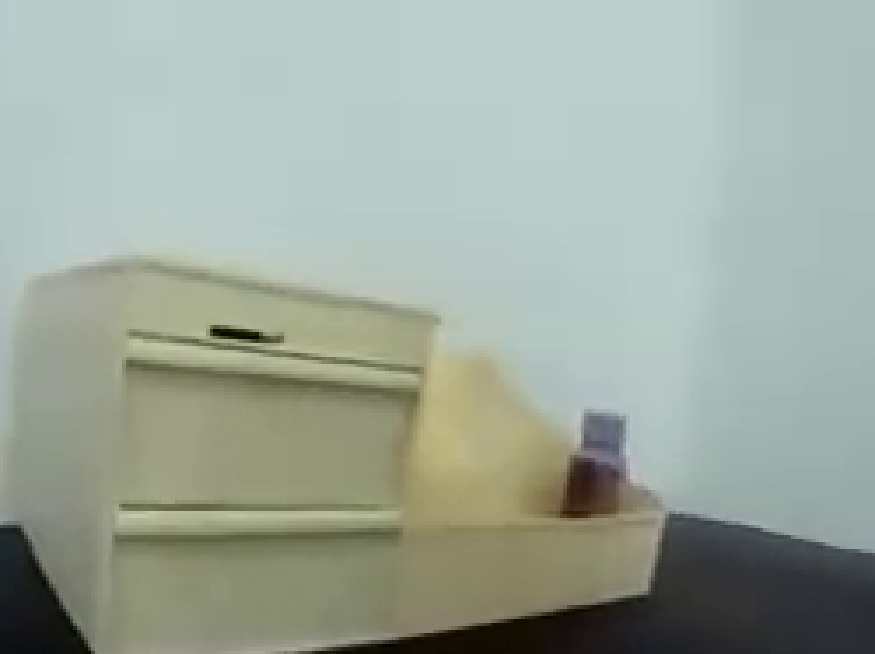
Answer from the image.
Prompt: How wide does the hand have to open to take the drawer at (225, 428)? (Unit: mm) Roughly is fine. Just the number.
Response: 58

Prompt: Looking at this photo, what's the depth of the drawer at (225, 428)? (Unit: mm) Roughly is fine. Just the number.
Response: 259

